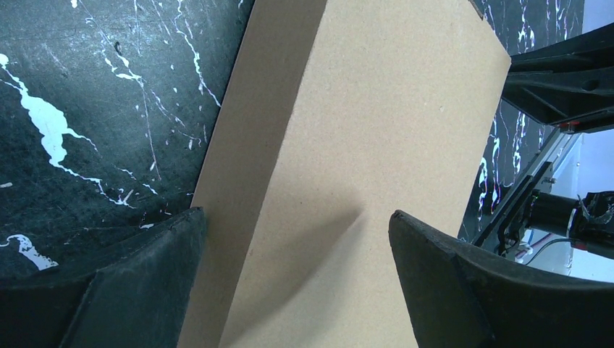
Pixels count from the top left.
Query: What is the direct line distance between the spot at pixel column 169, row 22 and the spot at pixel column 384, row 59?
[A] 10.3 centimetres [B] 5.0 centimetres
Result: A
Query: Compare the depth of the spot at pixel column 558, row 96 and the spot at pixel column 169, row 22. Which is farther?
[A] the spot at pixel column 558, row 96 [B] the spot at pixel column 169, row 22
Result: A
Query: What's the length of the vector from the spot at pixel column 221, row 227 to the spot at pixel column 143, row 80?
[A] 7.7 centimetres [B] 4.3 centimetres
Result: A
